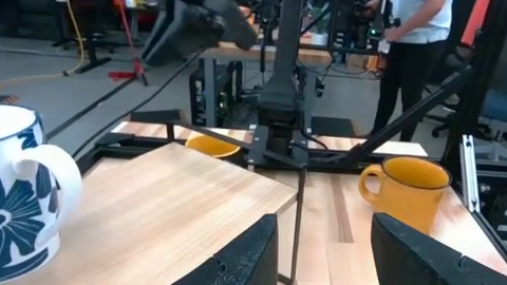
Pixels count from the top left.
Tell me the sideways distance I'd have to cover to line up with the white flowered mug. Answer in a sentence.

The horizontal offset in the image from the tool tip to the white flowered mug is 18.7 centimeters left.

